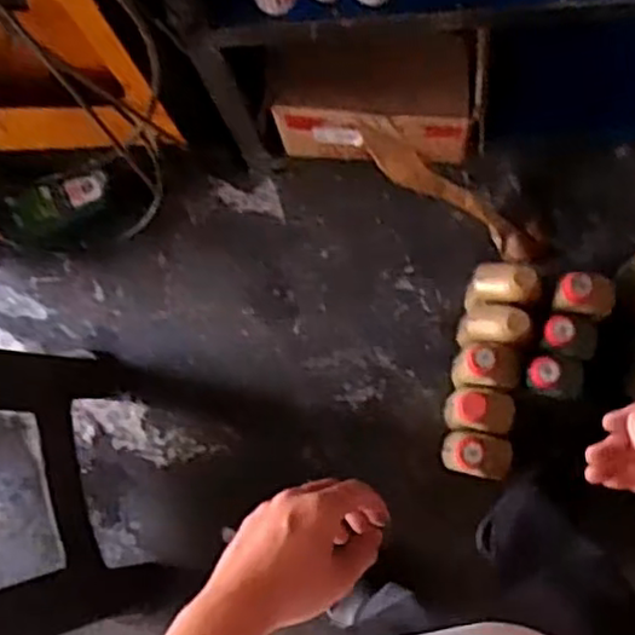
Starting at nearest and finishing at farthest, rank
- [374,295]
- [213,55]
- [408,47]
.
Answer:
[213,55]
[408,47]
[374,295]

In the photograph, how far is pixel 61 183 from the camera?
145.2 centimetres

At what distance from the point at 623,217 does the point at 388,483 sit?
2.241ft

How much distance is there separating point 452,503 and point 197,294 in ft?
1.91

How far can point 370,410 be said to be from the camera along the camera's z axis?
140.9 cm

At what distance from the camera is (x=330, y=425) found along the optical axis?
1429 millimetres

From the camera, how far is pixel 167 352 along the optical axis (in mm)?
1473

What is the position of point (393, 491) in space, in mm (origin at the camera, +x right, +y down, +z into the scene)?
(133, 306, 1371)

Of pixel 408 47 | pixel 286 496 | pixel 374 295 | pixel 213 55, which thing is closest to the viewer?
pixel 286 496

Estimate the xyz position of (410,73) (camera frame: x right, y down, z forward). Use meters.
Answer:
(0.151, -0.374, 1.302)

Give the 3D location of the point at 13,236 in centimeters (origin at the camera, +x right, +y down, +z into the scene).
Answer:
(-49.8, -12.5, 146.0)

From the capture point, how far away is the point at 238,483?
4.730 feet

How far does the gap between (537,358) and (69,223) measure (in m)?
0.83

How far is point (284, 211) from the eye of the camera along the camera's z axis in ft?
4.83

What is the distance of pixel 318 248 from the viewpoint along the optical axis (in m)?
1.46

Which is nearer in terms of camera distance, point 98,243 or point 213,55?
point 213,55

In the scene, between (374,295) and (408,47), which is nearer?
(408,47)

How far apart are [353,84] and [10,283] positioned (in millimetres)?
699

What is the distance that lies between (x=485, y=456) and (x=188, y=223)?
2.211ft

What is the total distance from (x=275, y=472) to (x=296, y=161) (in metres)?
0.55

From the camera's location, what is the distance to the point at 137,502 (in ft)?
4.69

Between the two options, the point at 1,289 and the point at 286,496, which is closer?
the point at 286,496

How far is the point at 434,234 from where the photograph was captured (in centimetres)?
142.6
